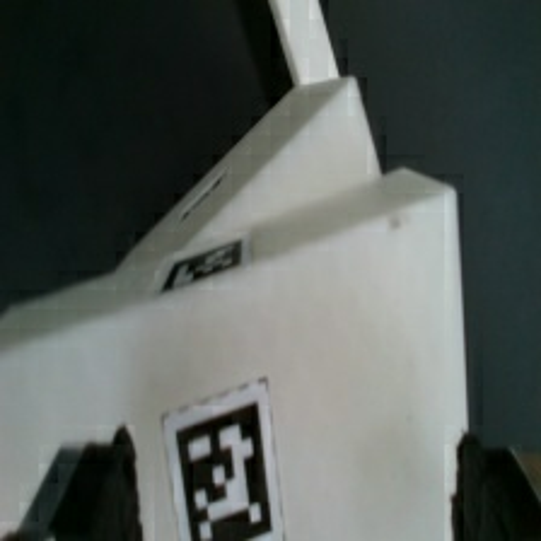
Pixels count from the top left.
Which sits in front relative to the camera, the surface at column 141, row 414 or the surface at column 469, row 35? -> the surface at column 141, row 414
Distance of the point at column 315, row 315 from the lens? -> 0.086m
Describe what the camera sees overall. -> Pale, flat-sided pieces with square black-and-white markers on them fill much of the view, set against a dark background. Dark gripper fingers show at the lower left and lower right edges. The image is somewhat blurry.
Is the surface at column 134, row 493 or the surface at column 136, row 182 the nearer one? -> the surface at column 134, row 493
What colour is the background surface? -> Very dark grey, nearly black
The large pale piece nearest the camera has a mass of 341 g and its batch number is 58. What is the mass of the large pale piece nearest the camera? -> Its mass is 341 g.
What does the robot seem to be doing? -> Probably reaching to grasp a pale piece
